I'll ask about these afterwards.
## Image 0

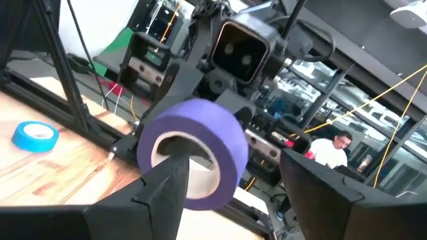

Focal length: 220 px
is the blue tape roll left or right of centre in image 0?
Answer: left
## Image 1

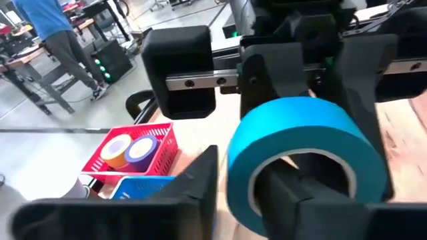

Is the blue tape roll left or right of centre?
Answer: right
